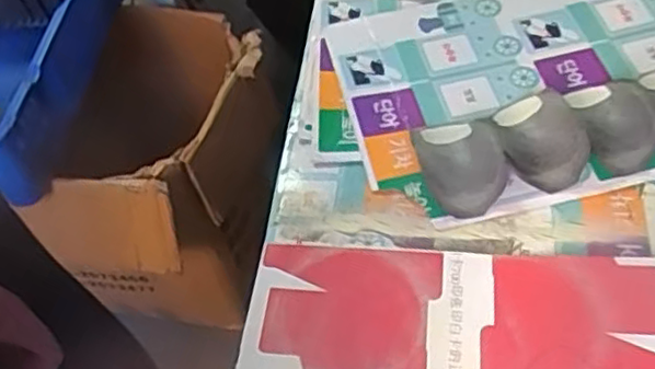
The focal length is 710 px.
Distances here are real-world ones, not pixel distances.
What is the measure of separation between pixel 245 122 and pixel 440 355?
0.835 m

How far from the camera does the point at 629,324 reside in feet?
2.432

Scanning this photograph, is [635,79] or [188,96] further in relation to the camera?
[188,96]

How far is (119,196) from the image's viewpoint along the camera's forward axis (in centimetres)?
117.8

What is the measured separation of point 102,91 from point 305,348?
951 mm

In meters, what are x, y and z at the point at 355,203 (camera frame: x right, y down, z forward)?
(0.035, 0.023, 0.888)

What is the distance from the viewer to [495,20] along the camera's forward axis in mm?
1069

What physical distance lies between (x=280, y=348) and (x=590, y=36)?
25.28 inches

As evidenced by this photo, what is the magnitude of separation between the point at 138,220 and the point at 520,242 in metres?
0.664

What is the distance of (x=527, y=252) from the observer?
2.696 feet

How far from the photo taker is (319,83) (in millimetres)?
1020

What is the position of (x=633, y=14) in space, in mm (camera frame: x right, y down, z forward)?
(458, -254, 1055)

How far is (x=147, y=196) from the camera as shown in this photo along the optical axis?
1170mm

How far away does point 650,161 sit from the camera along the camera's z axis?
2.888 ft

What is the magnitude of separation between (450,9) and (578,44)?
19.9 cm

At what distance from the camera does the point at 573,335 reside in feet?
2.433

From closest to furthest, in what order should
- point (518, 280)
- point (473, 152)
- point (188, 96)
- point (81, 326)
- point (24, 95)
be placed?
point (81, 326) < point (518, 280) < point (473, 152) < point (24, 95) < point (188, 96)

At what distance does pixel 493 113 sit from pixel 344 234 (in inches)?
10.62

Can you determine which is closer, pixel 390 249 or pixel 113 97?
pixel 390 249

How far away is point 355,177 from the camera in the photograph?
3.008 ft

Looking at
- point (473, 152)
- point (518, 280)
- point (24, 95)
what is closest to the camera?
point (518, 280)

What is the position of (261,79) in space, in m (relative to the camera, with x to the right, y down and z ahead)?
(-0.133, -0.212, 1.425)

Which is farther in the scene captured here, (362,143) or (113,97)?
(113,97)
